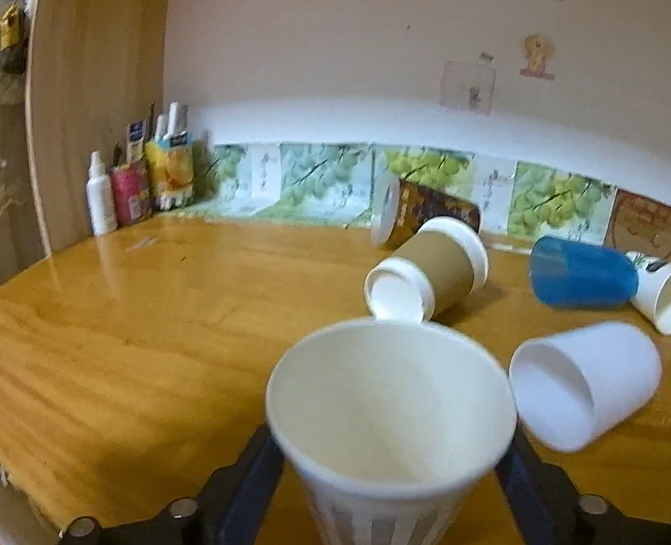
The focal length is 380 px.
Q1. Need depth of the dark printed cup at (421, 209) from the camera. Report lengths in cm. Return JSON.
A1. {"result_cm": 39.5}

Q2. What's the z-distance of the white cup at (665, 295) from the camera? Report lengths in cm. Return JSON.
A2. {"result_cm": 26.3}

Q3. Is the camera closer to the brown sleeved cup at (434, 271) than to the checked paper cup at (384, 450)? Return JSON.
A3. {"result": false}

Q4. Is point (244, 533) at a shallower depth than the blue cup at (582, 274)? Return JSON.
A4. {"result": true}

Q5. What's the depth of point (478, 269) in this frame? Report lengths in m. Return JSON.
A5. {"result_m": 0.282}

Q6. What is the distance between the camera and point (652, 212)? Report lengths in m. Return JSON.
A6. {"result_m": 0.417}

